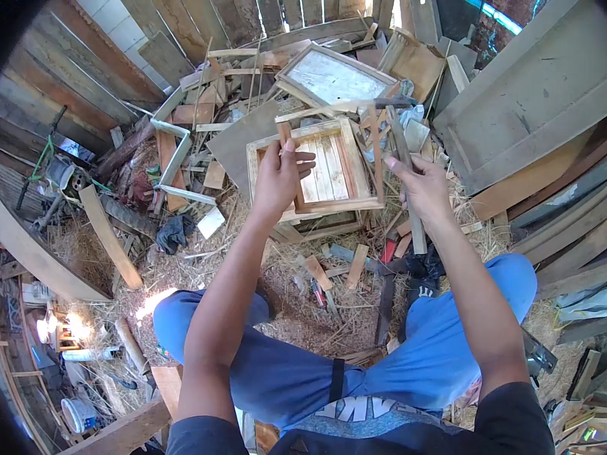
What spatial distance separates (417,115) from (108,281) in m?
1.76

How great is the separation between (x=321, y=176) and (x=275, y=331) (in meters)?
0.56

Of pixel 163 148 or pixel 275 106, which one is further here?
pixel 163 148

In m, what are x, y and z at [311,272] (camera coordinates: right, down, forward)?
(0.025, 0.149, 0.768)

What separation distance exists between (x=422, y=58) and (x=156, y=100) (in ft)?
4.62

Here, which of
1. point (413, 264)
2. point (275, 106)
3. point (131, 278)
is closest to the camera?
point (413, 264)

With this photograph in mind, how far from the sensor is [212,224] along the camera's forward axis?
0.91 meters

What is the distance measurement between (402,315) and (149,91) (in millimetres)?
1664

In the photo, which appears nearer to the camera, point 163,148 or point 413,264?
point 413,264

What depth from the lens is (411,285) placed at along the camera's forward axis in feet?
2.27

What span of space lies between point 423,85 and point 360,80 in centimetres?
36.9

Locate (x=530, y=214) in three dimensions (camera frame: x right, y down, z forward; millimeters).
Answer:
(789, -55, 527)

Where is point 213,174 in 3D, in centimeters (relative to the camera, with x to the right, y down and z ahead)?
(-38.1, -22.6, 92.3)

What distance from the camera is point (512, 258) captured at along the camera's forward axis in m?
0.28

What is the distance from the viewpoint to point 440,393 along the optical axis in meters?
0.30

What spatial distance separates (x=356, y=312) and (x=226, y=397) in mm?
575

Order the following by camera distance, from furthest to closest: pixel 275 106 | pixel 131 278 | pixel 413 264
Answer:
pixel 131 278
pixel 275 106
pixel 413 264

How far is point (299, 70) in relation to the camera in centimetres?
70.1

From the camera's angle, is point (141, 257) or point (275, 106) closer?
point (275, 106)

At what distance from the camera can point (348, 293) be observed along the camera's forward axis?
0.73 metres

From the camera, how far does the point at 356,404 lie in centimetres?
26.9

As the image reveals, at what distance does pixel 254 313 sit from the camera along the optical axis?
0.64 m

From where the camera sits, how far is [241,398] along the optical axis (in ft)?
1.17
